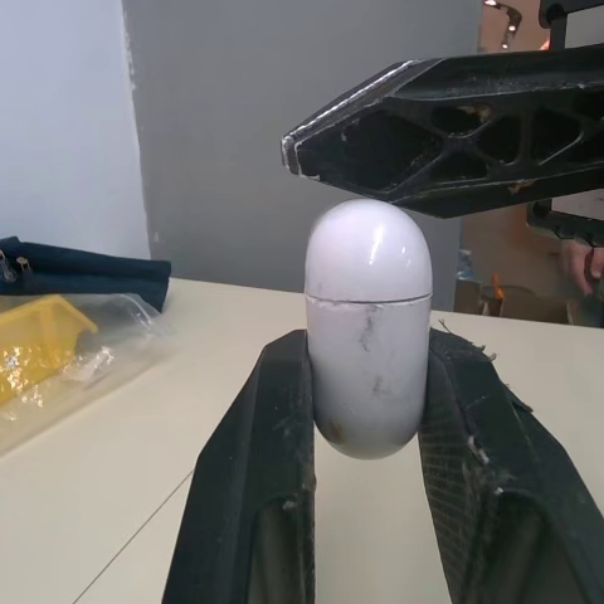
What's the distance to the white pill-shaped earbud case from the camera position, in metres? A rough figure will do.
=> 0.08
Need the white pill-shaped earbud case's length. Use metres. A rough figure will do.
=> 0.04
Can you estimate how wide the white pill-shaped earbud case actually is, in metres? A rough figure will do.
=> 0.02
